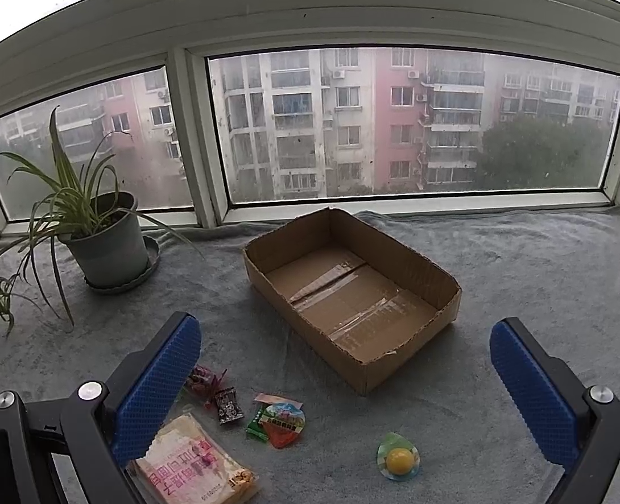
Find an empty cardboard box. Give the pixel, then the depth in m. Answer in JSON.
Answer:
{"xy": [350, 291], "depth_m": 0.482}

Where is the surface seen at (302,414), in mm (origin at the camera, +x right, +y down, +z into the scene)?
(-10, 165, 330)

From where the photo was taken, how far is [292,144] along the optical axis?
0.590 meters

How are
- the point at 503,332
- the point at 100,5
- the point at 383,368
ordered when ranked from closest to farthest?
the point at 503,332 < the point at 383,368 < the point at 100,5

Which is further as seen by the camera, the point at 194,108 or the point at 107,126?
the point at 107,126

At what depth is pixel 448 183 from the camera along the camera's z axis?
0.623 meters

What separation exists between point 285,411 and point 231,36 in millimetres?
479

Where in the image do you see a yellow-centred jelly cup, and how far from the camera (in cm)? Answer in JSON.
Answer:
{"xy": [398, 462], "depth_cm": 27.5}

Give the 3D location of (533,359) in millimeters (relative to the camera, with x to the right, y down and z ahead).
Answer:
(63, 33, 83)

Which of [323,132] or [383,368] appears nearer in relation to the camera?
[383,368]

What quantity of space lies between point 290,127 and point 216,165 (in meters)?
0.147

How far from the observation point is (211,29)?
41.1 cm

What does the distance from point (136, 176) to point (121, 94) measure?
166mm

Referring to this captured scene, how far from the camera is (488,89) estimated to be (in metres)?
0.507

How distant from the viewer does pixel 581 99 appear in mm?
489

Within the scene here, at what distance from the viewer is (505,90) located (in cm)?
50.2

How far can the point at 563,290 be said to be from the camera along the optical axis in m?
0.426

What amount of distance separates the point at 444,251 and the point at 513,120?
288 millimetres

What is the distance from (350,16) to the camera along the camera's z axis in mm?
397

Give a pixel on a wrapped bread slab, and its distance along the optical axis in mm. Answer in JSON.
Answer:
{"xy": [199, 476], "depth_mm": 257}
